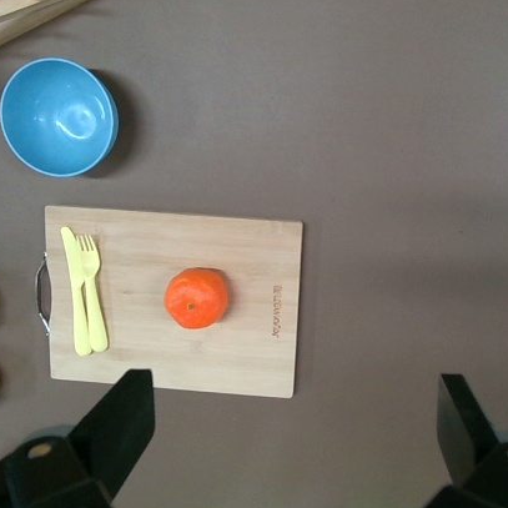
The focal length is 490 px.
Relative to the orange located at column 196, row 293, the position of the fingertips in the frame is lower.
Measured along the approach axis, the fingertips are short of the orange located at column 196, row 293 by 40 centimetres.
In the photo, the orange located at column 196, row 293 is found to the left of the gripper.
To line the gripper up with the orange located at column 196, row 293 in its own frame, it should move 14 centimetres to the left and 6 centimetres down.
